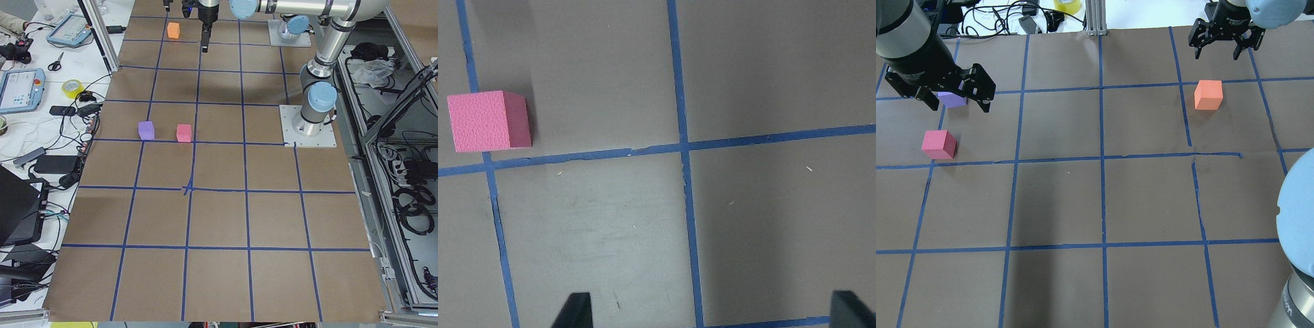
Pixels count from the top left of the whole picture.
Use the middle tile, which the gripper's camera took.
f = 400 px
20 cm wide hole, the pinkish-red block at <488, 120> pass or not

yes

depth from camera for the pinkish-red block at <488, 120>
(in cm)

41.2

